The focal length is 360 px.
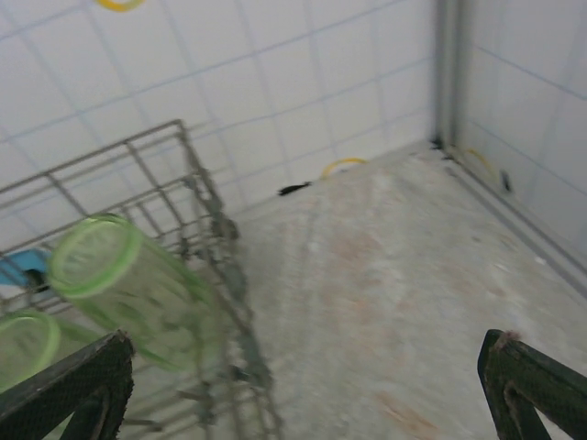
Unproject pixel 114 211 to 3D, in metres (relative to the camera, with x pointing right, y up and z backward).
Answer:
(-0.243, 0.012, -0.475)

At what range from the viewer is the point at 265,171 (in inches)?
20.02

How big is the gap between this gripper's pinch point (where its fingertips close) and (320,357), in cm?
25.6

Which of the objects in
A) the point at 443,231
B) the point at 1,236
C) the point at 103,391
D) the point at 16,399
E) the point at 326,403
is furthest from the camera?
the point at 1,236

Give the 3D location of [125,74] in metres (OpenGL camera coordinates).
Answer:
(-0.184, 0.157, -0.382)

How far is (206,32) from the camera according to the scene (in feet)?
1.243

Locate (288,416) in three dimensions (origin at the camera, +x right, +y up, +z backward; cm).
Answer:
(-0.7, -16.7, -30.3)

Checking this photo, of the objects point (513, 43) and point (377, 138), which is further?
point (377, 138)

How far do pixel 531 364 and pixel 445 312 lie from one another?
0.281m

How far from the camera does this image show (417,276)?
366 mm

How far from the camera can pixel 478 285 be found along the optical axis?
343mm

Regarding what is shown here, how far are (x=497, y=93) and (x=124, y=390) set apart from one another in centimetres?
47.5

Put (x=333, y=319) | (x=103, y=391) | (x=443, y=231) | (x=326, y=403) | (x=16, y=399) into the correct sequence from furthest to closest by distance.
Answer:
(x=443, y=231) → (x=333, y=319) → (x=326, y=403) → (x=103, y=391) → (x=16, y=399)

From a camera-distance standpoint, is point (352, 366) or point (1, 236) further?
point (1, 236)

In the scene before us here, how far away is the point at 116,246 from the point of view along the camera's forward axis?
226 mm

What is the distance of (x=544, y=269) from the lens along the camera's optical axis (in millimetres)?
339

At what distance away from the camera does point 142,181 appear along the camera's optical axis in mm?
465

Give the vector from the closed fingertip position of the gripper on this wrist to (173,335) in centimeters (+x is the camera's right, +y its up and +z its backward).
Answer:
(-9.9, -5.6, -18.6)

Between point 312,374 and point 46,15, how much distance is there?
0.415 metres

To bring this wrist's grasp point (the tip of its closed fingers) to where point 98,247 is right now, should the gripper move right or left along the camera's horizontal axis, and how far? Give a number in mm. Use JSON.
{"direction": "left", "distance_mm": 130}

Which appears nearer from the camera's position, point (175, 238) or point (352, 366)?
point (352, 366)

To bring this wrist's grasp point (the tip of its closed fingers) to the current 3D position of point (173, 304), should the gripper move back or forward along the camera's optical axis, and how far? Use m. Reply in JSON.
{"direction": "forward", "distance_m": 0.169}

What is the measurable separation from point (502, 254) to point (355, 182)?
0.202 meters

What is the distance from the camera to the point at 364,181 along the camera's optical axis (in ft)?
1.604

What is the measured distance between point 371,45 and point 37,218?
474mm

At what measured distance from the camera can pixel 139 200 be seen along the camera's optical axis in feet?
1.553

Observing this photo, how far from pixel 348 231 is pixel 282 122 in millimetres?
167
